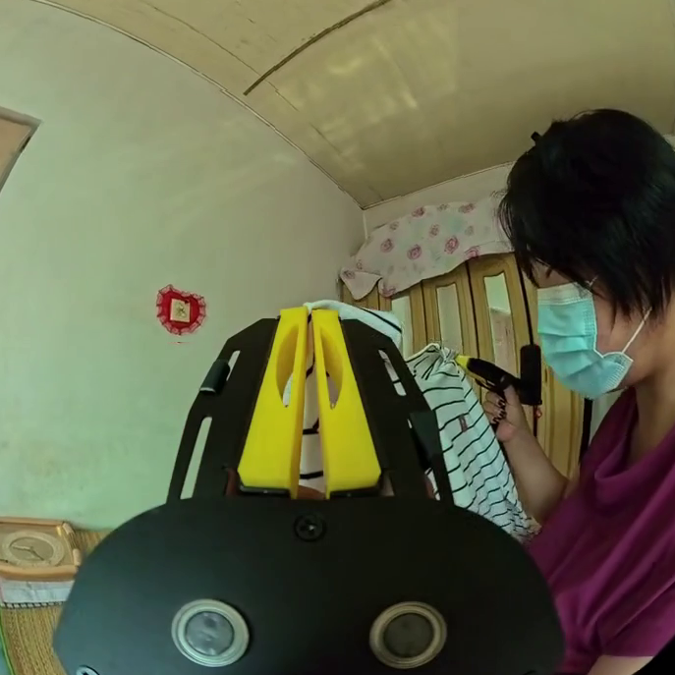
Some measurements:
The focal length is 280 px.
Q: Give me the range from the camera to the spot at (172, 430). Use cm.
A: Looks like 108.6 cm.
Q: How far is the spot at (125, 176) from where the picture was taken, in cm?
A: Looks like 91.9 cm.
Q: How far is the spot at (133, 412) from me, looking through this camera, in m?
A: 0.945 m or so.
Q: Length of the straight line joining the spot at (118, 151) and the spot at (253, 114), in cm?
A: 116.8 cm
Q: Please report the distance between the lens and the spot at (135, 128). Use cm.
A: Estimated at 91.6 cm.
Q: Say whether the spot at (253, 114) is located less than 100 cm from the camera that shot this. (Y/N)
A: N.
